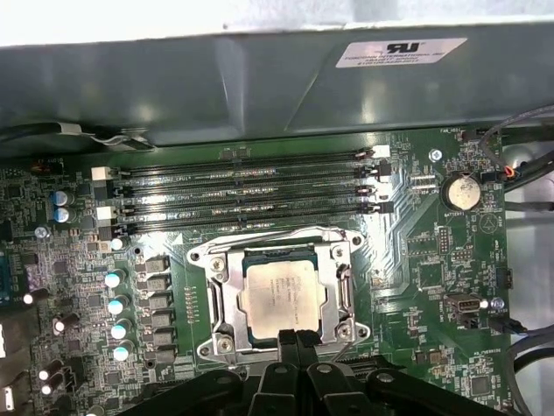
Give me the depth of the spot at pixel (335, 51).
3.5 inches.
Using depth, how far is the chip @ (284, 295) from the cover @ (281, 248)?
It's about 1.0 inches.
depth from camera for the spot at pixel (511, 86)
The camera is 5.4 inches from the spot at pixel (511, 86).
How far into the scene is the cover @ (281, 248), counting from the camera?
It's about 7.7 inches away.
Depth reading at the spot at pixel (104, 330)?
It's roughly 7.7 inches from the lens.
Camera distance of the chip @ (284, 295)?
7.7 inches.
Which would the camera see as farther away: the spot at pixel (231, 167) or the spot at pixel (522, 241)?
The spot at pixel (522, 241) is more distant.
